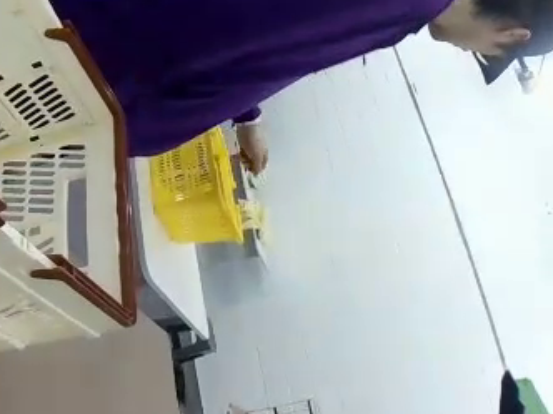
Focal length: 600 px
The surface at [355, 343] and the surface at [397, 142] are 1.73 meters apart.
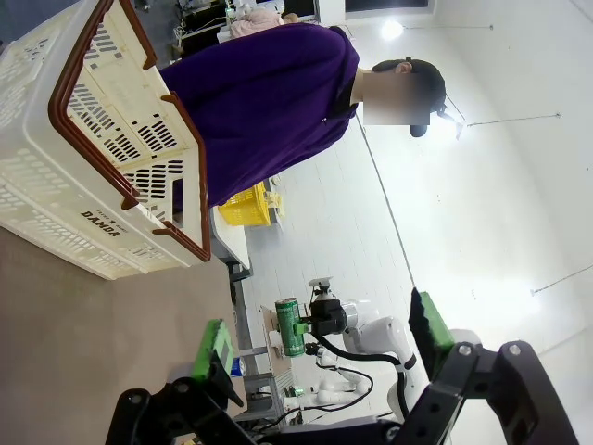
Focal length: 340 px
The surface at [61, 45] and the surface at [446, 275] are 4.61 meters apart.
